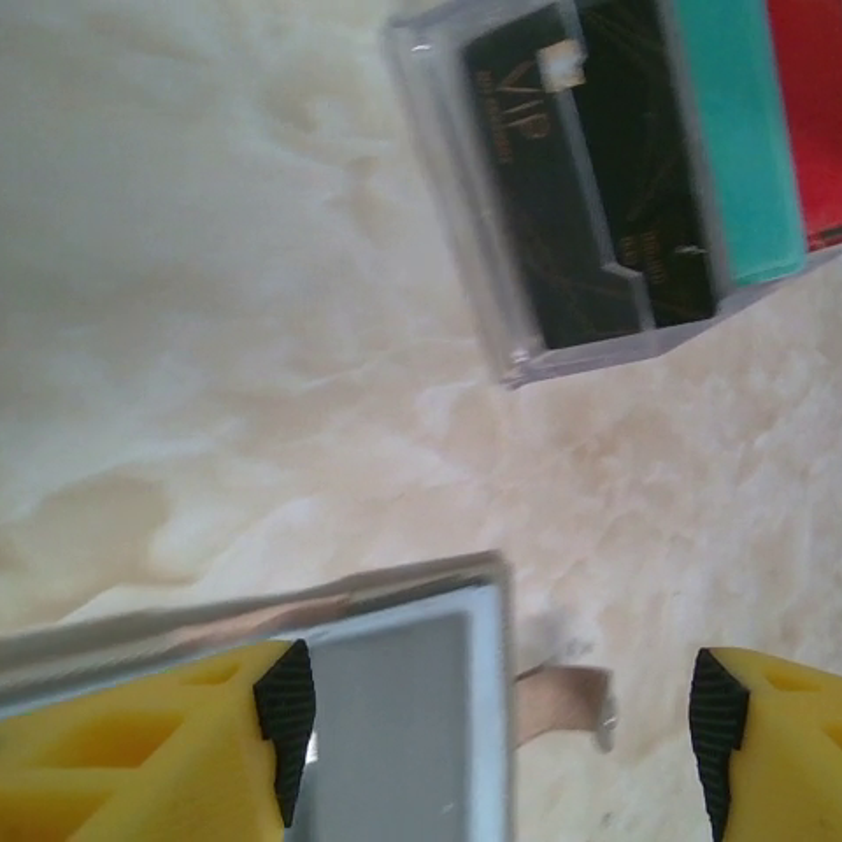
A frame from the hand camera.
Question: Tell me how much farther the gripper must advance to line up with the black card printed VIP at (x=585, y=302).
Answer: Approximately 12.9 cm.

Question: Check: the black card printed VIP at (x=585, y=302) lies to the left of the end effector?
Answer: no

